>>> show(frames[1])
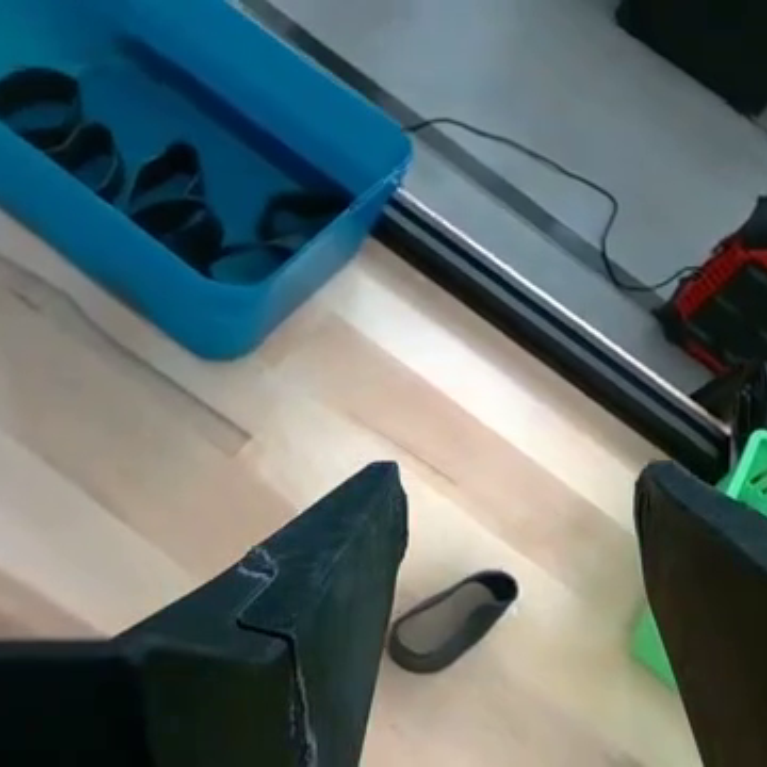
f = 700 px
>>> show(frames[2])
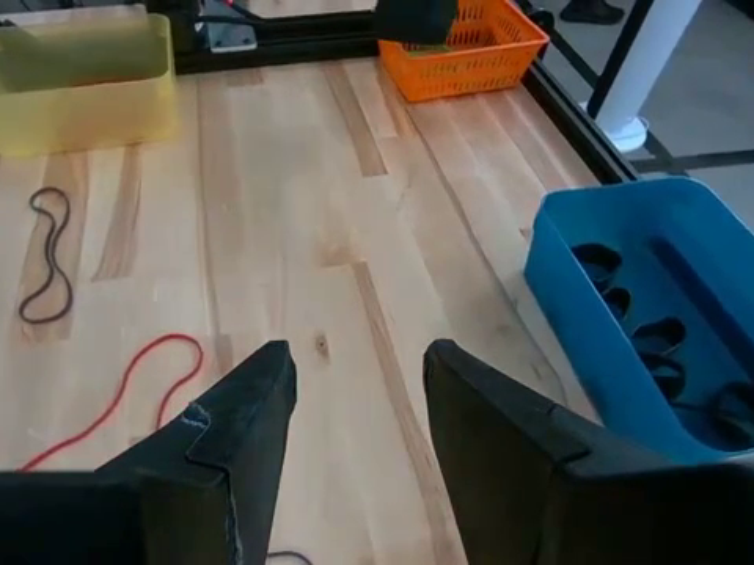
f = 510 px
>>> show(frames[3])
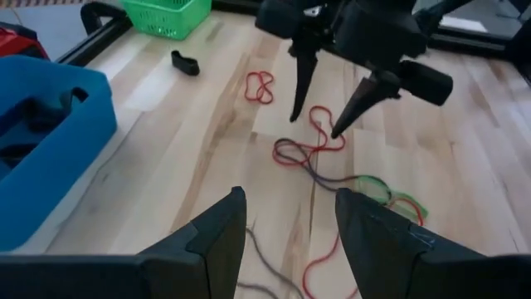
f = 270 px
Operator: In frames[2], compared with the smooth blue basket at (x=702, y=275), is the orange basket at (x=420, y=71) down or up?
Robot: Up
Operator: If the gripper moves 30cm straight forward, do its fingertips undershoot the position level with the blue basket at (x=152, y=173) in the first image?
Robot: Nope
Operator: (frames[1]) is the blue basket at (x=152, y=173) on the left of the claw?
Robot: Yep
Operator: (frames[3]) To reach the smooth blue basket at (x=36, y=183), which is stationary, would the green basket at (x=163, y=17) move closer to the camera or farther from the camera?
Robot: Closer
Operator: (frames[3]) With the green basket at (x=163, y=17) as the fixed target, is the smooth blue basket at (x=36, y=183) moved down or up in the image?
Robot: Up
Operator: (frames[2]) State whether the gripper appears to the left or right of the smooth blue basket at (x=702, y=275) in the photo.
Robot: Left
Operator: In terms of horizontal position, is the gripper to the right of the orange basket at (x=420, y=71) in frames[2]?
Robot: Nope
